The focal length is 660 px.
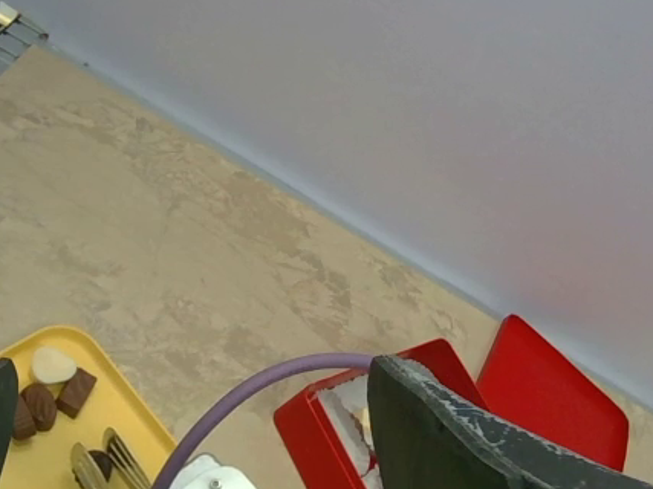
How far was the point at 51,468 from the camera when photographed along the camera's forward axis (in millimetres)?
444

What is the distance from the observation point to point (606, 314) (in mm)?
888

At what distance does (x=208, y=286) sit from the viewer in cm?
63.4

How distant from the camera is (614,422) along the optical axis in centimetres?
87.3

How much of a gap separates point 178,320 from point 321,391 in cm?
14.8

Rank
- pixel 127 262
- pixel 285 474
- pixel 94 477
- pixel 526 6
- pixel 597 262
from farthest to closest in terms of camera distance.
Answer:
pixel 597 262 → pixel 526 6 → pixel 127 262 → pixel 285 474 → pixel 94 477

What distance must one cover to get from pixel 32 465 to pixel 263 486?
0.629ft

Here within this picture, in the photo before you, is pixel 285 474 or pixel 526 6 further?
pixel 526 6

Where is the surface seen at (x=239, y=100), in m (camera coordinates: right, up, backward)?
(-0.102, 0.165, -0.751)

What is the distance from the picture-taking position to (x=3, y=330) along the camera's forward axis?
0.49 m

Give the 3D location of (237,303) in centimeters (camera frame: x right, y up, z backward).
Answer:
(-8.9, -5.8, -64.3)

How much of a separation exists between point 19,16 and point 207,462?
616 mm

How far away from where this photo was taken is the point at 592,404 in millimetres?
878

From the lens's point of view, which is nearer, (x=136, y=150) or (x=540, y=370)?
(x=136, y=150)

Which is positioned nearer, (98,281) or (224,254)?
(98,281)

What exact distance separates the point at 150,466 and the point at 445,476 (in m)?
0.44

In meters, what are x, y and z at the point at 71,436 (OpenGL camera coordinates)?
(-0.191, -0.144, -0.466)

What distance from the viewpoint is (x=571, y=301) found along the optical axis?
2.896 ft

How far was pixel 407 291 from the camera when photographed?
80.9cm

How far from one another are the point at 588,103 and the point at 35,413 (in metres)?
0.60

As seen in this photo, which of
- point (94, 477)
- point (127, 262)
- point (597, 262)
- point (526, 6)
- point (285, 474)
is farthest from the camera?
point (597, 262)

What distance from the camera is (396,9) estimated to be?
665 millimetres

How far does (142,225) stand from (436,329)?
368mm
